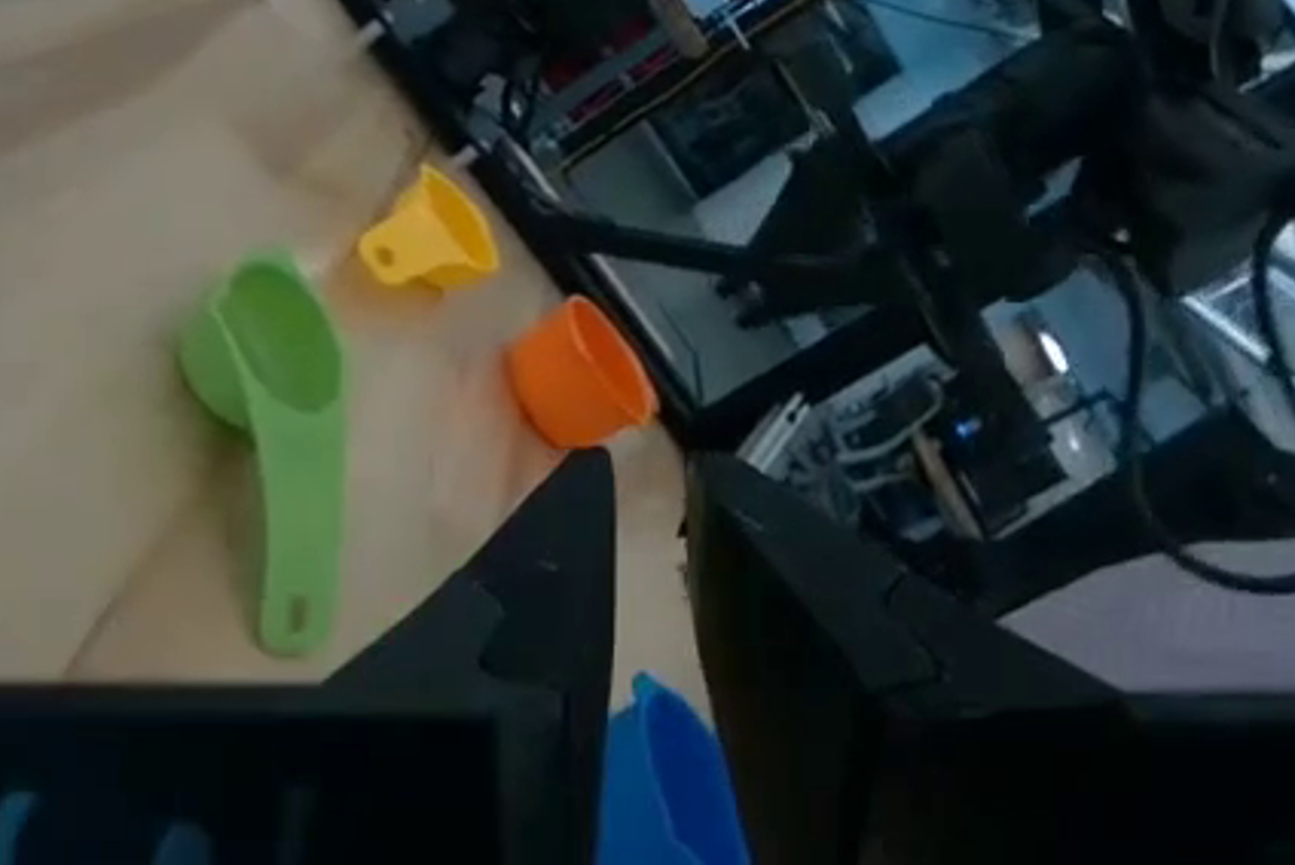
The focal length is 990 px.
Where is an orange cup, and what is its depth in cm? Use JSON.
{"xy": [581, 386], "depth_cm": 57.3}
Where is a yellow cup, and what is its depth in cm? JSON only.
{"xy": [432, 242], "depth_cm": 50.5}
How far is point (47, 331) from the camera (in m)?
0.290
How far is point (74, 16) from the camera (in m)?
0.390
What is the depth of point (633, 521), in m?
0.642
